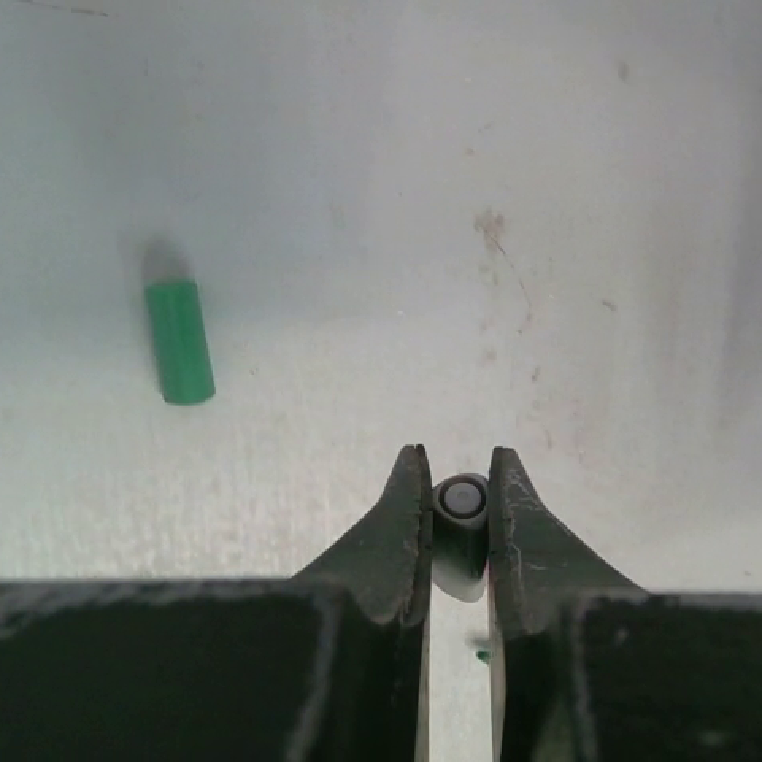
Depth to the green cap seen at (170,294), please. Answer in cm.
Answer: 16.6 cm.
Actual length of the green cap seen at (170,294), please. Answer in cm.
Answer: 3.1 cm.
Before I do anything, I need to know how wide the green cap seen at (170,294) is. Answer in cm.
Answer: 1.2 cm.
